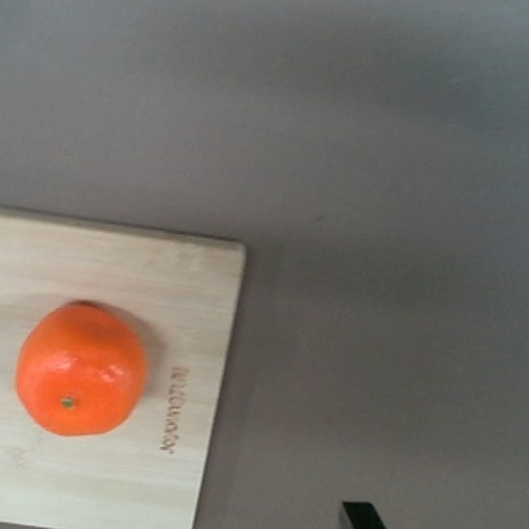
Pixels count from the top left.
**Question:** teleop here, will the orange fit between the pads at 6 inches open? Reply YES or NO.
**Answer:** YES.

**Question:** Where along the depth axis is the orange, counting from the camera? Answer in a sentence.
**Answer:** The range from the camera to the orange is 13.8 inches.

